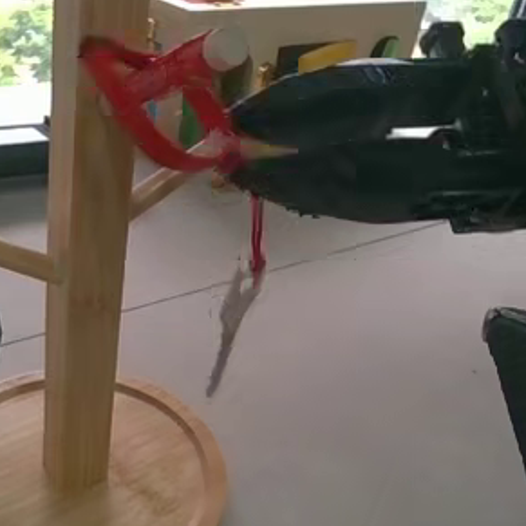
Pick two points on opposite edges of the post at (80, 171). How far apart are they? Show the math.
Actual size ≈ 2.4 cm
Edge pixels: (51, 170), (132, 174)
Size in pixels = √((132 - 51)² + (174 - 170)²) = 81 px
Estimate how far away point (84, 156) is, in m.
0.204
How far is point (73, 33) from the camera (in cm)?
18.9
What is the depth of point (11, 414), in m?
0.309
